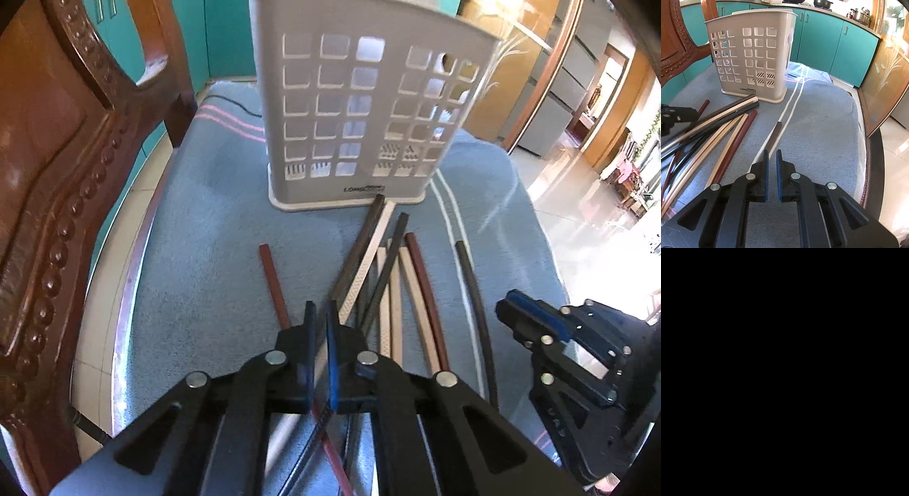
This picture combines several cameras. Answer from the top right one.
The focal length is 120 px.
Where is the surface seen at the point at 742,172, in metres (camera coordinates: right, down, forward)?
(-0.051, 0.059, 0.127)

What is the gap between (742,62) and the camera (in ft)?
0.520

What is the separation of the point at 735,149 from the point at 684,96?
182 mm

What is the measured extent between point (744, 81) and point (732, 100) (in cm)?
4.4

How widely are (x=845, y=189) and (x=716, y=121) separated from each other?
20.8 centimetres

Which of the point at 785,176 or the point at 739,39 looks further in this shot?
the point at 739,39

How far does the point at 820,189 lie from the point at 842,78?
1.482 meters

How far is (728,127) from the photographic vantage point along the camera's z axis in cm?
16.2

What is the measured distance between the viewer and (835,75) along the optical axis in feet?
4.099

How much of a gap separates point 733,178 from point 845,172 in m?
0.145

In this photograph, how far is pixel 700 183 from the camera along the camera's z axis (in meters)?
0.103

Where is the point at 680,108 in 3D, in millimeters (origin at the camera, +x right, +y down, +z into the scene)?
(-136, -21, 108)

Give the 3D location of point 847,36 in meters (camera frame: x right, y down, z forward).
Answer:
(0.683, -0.901, 0.840)

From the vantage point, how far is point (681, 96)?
0.177 meters

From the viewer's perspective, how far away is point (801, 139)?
16.5 centimetres

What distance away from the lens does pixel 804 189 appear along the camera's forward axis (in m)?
0.065

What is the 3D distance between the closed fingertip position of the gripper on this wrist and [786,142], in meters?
0.036

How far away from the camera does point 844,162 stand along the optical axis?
0.476 ft

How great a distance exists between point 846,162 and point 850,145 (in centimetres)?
3.1

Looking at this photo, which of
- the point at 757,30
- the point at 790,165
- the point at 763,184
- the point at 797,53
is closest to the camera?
the point at 763,184

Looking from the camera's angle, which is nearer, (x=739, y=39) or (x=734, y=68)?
(x=739, y=39)

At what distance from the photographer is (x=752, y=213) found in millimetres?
96

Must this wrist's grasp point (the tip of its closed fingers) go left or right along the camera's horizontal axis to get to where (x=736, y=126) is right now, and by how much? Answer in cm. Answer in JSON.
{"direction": "left", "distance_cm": 6.4}

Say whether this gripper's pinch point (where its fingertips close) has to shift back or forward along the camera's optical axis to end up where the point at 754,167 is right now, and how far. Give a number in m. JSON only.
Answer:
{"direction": "back", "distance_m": 0.040}

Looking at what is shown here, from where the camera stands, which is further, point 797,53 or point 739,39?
point 797,53

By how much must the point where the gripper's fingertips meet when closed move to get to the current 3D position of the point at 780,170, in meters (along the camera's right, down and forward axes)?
(0.008, 0.000, -0.042)

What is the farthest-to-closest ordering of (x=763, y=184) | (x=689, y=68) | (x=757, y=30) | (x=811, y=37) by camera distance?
1. (x=811, y=37)
2. (x=689, y=68)
3. (x=757, y=30)
4. (x=763, y=184)
